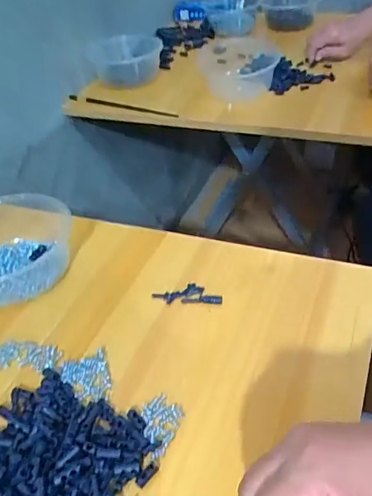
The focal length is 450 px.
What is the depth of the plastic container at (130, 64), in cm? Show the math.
Edge pixels: (88, 52), (161, 52)
Real size ~ 13.2 cm
Apparent size = 161 - 88 = 73 px
Depth = focal length * real size / apparent size = 450 * 13.2 / 73 = 81.4 cm
